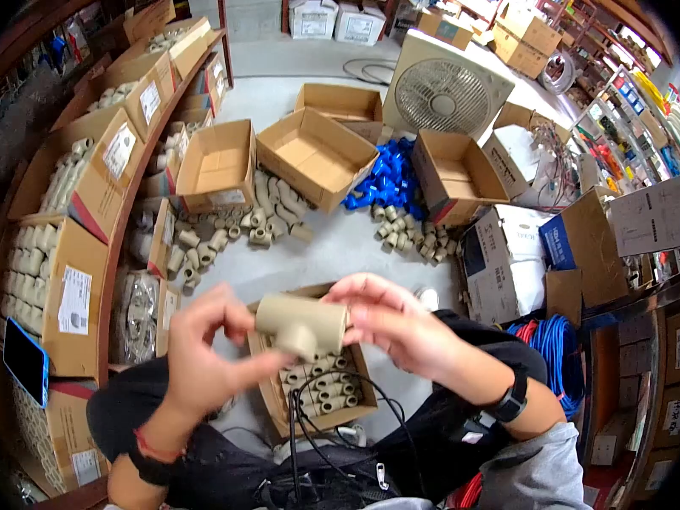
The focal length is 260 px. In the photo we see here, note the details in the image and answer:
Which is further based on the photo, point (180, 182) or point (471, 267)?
point (471, 267)

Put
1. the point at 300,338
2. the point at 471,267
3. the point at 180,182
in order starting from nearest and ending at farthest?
1. the point at 300,338
2. the point at 180,182
3. the point at 471,267

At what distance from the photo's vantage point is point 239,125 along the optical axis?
699mm

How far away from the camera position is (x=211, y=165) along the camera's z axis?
0.72 m

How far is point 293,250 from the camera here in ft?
2.31

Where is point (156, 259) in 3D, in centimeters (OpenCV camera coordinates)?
(-46.1, 0.9, 53.9)

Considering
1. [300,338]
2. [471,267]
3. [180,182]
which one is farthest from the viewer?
[471,267]

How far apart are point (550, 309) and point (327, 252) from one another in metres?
0.63

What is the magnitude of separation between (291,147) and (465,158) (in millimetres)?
584

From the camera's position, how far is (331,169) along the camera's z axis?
0.71 metres

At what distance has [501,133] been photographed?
2.188ft

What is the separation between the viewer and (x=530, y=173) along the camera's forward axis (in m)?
0.59

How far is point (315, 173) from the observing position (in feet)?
2.28

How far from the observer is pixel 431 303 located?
0.66 m

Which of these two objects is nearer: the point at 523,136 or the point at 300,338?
the point at 300,338

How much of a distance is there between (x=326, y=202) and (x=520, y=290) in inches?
20.55

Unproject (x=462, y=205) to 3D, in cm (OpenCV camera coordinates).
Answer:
(33.0, -13.4, 63.8)

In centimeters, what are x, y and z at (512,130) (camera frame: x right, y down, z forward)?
(56.2, -40.4, 64.2)

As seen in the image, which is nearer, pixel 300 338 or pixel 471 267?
pixel 300 338

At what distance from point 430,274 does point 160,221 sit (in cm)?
77.2

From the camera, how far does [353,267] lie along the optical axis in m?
0.71

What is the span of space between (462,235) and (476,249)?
0.251 ft

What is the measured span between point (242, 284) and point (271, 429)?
38.6 centimetres
